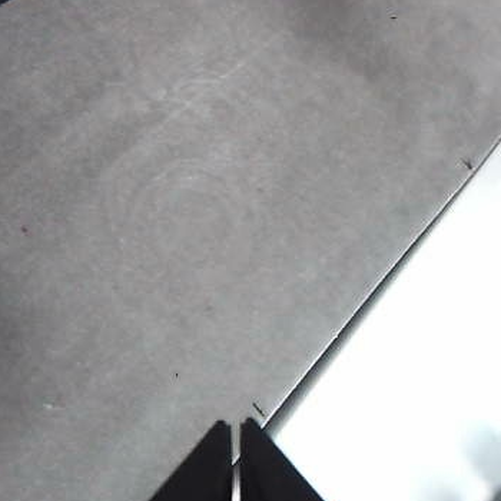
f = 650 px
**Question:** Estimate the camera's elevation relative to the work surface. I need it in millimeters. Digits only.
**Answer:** 294

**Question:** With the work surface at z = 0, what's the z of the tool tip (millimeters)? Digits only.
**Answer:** 178

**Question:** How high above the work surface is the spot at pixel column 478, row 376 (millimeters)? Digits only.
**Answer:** 0

